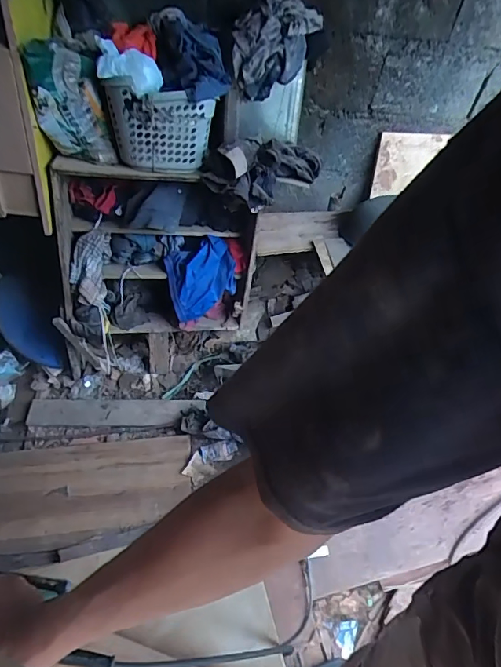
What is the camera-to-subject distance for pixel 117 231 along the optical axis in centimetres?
148.9

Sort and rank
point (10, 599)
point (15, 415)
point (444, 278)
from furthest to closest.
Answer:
point (15, 415) → point (10, 599) → point (444, 278)

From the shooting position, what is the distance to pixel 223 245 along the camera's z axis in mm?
1541

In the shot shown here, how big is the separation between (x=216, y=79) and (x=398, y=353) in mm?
1223

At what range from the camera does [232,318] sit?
1642 millimetres

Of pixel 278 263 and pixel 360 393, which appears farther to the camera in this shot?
pixel 278 263

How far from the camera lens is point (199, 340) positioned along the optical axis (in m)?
1.757

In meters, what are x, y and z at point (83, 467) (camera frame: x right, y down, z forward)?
(-0.556, 0.446, 1.492)

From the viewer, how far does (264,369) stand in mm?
259

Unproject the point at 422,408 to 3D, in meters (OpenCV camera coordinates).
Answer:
(0.077, 0.034, 0.201)

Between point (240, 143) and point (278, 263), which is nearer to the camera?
point (240, 143)

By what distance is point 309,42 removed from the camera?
1.257 meters

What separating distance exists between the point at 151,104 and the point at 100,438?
1.081 metres

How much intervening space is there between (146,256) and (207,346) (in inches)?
16.50

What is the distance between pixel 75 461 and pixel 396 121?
164.6cm

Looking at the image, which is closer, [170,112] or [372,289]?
[372,289]

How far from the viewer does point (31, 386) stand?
5.559 feet

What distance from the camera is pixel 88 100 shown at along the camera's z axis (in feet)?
3.925

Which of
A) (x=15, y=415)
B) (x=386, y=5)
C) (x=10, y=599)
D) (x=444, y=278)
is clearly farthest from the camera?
(x=15, y=415)

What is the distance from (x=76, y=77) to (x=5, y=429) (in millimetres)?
1198

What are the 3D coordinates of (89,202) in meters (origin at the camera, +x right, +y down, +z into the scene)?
(-0.511, -0.417, 1.419)

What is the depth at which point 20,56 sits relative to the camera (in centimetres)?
101.6

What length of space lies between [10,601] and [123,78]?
3.767 feet
